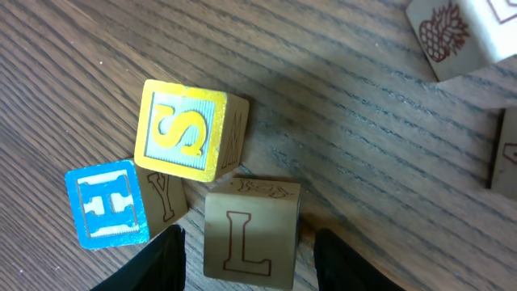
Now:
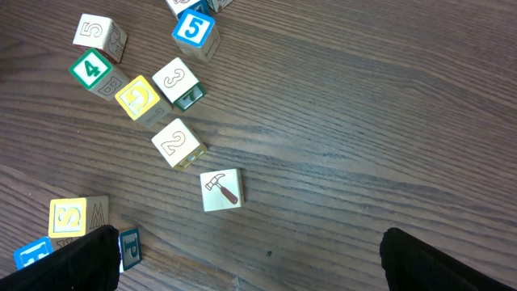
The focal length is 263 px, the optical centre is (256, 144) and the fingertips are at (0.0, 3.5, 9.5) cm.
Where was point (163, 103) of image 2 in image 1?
out of view
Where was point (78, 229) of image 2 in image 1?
[200, 164]
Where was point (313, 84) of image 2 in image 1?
out of view
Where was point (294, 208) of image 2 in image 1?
out of view
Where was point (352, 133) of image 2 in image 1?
out of view
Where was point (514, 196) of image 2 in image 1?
out of view
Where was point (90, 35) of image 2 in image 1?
out of view
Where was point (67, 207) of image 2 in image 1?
[180, 105]
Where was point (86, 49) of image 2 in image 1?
out of view
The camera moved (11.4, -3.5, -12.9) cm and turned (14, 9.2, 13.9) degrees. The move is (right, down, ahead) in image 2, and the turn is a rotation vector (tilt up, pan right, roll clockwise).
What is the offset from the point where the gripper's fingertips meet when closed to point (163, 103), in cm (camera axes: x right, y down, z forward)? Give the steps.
Match in image 1: out of view, so can't triangulate
Estimated depth ≈ 23.0 cm
Right of the camera = (x − centre x) × depth ÷ focal length = (163 − 256) × 23.0 ÷ 263 = -8.1 cm
Down from the camera = (y − centre y) × depth ÷ focal length = (103 − 144) × 23.0 ÷ 263 = -3.6 cm
Offset = (right, down, depth) − fingertips = (-8.1, -3.6, 23.0) − (0.0, 3.5, 9.5) = (-8.1, -7.1, 13.5) cm
Between the fingers? no
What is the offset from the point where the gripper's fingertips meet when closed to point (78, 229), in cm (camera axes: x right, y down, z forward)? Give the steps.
Match in image 1: (200, 164)
Lens distortion: small
Corrected for the turn = (200, 164) rotated by (-14, -9.2, -13.9) degrees = (165, 254)
Shift in x = 165 − 78 = 87 px
Pixels from centre = 165 − 256 = -91 px
Depth = (focal length × move right − pixels from centre × move ahead) ÷ shift = (263 × 11.4 − (-91) × (-12.9)) ÷ 87 = (2998.2 − 1173.9) ÷ 87 = 1824.3 ÷ 87 = 21.0 cm
Right of the camera ≈ -14.4 cm
Down from the camera ≈ 6.9 cm
Offset = (right, down, depth) − fingertips = (-14.4, 6.9, 21.0) − (0.0, 3.5, 9.5) = (-14.4, 3.4, 11.5) cm
Between the fingers? no
